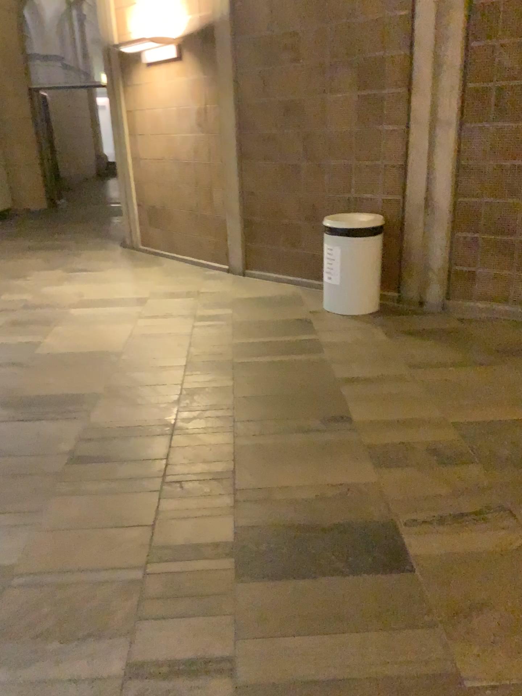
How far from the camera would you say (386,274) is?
15.6ft

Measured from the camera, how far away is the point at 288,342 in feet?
12.9

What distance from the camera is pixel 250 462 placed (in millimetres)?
2557

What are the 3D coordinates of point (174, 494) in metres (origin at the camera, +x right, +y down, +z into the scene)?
(-0.35, 0.63, 2.35)

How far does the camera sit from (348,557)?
1975 millimetres

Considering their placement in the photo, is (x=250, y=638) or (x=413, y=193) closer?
(x=250, y=638)

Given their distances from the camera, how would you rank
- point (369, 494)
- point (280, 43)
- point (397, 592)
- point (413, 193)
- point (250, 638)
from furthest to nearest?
point (280, 43)
point (413, 193)
point (369, 494)
point (397, 592)
point (250, 638)

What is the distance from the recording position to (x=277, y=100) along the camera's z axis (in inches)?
195

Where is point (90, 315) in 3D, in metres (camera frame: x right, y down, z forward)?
(-1.36, -0.20, 4.61)

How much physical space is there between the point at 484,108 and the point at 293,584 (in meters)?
3.44

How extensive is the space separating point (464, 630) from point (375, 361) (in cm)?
204

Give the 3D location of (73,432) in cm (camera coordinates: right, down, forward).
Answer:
(-93, 46, 287)

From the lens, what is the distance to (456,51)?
3885mm

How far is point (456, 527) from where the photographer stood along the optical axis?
82.4 inches

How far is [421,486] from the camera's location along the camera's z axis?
2348 millimetres

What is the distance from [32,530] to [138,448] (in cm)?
64

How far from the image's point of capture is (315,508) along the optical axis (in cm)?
224

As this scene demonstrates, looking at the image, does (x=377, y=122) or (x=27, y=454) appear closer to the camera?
(x=27, y=454)

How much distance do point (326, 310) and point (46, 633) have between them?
3.25 meters

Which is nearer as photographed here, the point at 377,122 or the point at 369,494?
the point at 369,494

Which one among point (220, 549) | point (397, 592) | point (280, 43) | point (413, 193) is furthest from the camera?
point (280, 43)

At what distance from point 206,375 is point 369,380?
96 cm

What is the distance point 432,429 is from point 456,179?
220cm
